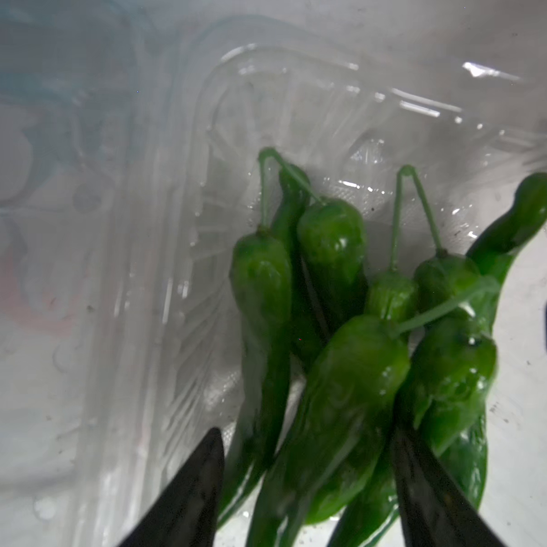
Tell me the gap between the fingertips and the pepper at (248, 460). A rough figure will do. 2cm away.
